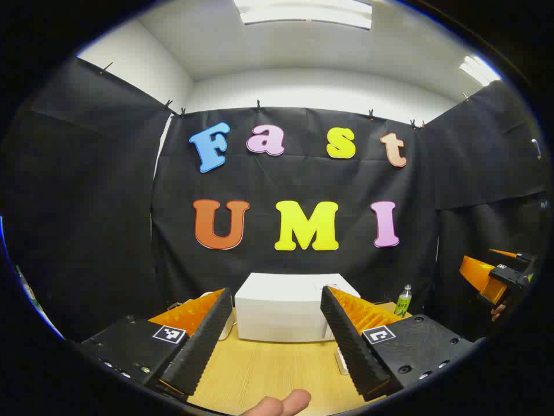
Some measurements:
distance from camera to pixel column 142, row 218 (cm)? Estimated at 78.9 cm.
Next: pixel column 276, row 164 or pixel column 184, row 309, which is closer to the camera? Closer: pixel column 184, row 309
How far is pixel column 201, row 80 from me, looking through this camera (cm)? Somewhere near 139.4 cm.
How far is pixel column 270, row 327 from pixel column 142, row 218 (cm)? Looks like 84.8 cm.
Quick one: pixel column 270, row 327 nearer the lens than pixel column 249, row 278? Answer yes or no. yes
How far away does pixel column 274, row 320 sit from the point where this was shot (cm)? Approximately 47.3 cm.
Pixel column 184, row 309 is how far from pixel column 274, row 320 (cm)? My estimate is 49.2 cm.
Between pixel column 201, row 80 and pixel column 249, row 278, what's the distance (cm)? Roughly 212.1 cm.
